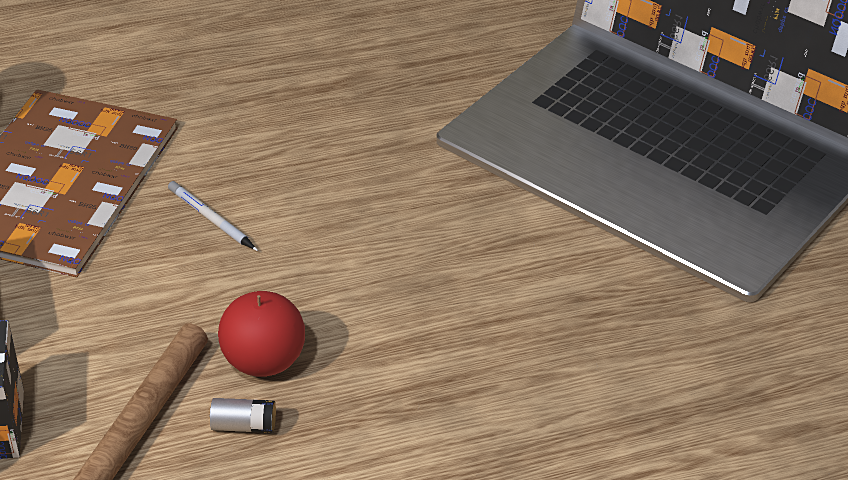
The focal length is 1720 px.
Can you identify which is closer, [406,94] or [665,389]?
[665,389]

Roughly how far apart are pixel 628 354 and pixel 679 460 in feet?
0.39

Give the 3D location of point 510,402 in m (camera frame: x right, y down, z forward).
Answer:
(0.071, 0.134, 1.417)

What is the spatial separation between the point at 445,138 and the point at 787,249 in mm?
340

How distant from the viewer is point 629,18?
174.5 cm

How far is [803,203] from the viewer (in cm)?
158.5

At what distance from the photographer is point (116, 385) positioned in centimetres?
142.8

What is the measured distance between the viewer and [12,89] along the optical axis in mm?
1721

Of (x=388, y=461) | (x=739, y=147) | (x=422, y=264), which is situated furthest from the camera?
(x=739, y=147)

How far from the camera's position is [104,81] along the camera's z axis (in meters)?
1.73

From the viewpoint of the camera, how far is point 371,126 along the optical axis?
1682 millimetres

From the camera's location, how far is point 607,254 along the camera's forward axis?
1550 millimetres

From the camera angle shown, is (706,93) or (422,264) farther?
(706,93)

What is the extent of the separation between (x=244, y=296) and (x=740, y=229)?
0.46 m

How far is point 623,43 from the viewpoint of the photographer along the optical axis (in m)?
1.76

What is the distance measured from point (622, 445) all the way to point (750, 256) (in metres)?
0.25

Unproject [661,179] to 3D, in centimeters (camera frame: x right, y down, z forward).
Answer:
(22.1, -5.6, 160.8)

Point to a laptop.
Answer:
(681,129)

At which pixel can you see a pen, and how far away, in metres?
(210, 214), 1.572 metres
